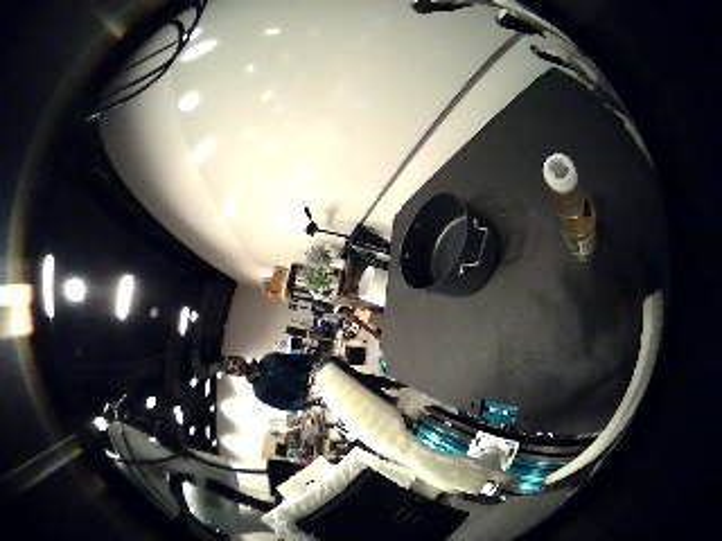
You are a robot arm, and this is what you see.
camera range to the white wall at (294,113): 540 mm
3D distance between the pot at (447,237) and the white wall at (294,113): 783 mm
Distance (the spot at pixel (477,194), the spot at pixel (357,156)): 550 mm
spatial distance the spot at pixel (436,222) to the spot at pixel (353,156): 505 mm
